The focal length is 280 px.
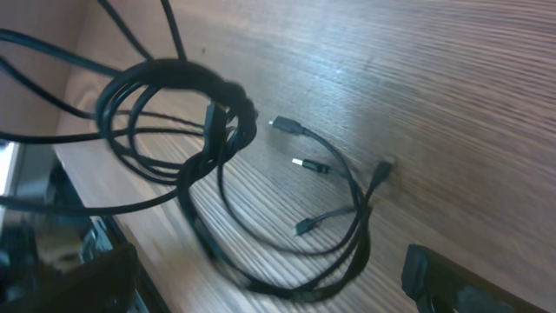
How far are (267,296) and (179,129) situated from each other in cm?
23.5

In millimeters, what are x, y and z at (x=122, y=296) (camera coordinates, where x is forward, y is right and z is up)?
(85, -46, -43)

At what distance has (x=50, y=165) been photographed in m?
1.93

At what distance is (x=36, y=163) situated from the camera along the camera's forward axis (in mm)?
1871

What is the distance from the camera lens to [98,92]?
56.2 cm

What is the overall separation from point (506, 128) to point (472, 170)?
3.1 centimetres

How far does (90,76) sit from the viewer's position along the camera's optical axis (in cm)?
59.6

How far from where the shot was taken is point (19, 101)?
64.4 centimetres

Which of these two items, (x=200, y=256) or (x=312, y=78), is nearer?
(x=312, y=78)

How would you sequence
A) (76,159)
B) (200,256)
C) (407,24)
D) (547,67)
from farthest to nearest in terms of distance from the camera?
(76,159) → (200,256) → (407,24) → (547,67)

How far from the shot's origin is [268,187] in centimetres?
27.7

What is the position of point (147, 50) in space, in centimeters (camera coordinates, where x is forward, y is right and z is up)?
(44.9, -20.5, 16.8)

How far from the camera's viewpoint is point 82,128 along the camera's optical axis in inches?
23.79

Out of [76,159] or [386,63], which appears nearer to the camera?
[386,63]

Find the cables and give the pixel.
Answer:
(213, 130)

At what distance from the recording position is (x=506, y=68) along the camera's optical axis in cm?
17.0

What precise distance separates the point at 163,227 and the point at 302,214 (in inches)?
8.90

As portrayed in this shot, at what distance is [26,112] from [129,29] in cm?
39.0
